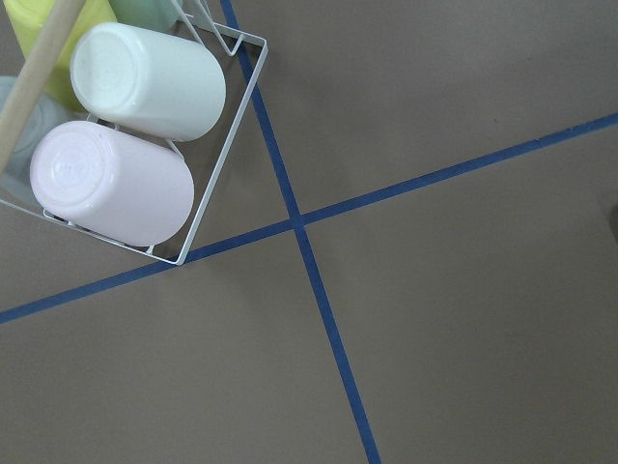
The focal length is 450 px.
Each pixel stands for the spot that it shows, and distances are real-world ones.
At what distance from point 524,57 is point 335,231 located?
246 mm

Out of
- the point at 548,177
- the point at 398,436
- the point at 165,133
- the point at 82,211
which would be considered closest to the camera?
the point at 82,211

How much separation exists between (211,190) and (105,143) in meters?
0.16

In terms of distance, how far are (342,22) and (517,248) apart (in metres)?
0.27

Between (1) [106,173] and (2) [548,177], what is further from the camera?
(2) [548,177]

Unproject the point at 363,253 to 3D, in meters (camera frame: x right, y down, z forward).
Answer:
(0.048, 0.017, 0.399)

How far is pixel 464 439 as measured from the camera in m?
0.37

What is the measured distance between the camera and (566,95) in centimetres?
41.8

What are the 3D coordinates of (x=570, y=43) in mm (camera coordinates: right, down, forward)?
(249, -183, 426)

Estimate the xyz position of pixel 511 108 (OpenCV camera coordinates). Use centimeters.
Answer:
(18.8, -11.7, 41.8)

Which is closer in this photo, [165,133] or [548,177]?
[165,133]

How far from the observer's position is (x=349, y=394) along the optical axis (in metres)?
0.38

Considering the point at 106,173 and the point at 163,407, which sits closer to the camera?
the point at 106,173

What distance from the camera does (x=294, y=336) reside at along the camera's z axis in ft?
1.28

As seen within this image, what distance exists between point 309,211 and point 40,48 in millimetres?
233

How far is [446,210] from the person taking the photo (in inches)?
15.90

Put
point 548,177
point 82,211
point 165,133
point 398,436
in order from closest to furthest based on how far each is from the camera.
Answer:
1. point 82,211
2. point 165,133
3. point 398,436
4. point 548,177

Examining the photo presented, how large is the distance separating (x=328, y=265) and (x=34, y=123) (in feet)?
0.80

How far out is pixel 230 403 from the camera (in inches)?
15.05

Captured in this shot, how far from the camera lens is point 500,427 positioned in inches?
14.68

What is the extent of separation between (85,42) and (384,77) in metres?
0.26

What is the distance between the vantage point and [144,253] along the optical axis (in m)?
0.40

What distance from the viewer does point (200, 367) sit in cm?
38.8
